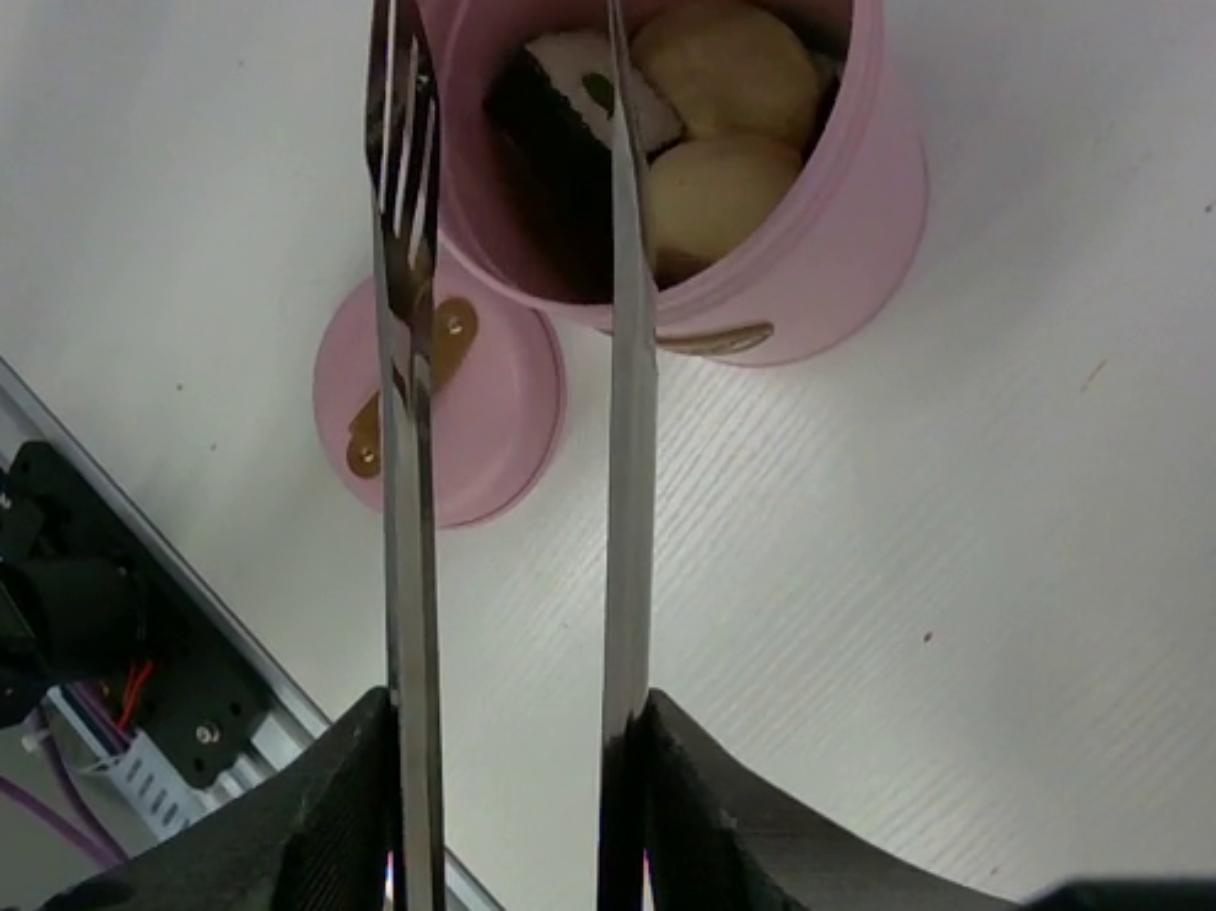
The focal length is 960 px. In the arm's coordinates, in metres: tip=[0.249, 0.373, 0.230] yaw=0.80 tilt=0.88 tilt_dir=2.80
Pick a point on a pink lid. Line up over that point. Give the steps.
Pink lid: at (499, 406)
Going straight down, the gripper lands at: (787, 583)
Gap right in the image ≈ -0.104 m
Gap up in the image ≈ 0.065 m
Image right, in the arm's axes = (cos(yaw), sin(yaw)) = (cos(0.80), sin(0.80)) = (0.697, 0.717)
Image up, in the arm's axes = (-sin(yaw), cos(yaw)) = (-0.717, 0.697)
Move = gap right × image right + gap up × image up = -0.104 × (0.697, 0.717) + 0.065 × (-0.717, 0.697) = (-0.119, -0.029) m
Target = tip + move = (0.249, 0.373) + (-0.119, -0.029) = (0.130, 0.344) m
Distance to move = √((-0.119)² + (-0.029)²) = 0.122 m
Lined up already (within 0.02 m)? 0.122 ≥ 0.02, so no
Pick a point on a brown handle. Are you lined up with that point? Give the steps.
Brown handle: at (458, 325)
Going straight down, the gripper lands at: (787, 583)
Gap right in the image ≈ -0.120 m
Gap up in the image ≈ 0.096 m
Image right, in the arm's axes = (cos(yaw), sin(yaw)) = (cos(0.80), sin(0.80)) = (0.697, 0.717)
Image up, in the arm's axes = (-sin(yaw), cos(yaw)) = (-0.717, 0.697)
Move = gap right × image right + gap up × image up = -0.120 × (0.697, 0.717) + 0.096 × (-0.717, 0.697) = (-0.152, -0.019) m
Target = tip + move = (0.249, 0.373) + (-0.152, -0.019) = (0.097, 0.354) m
Distance to move = √((-0.152)² + (-0.019)²) = 0.153 m
Lined up (within 0.02 m)? 0.153 ≥ 0.02, so no
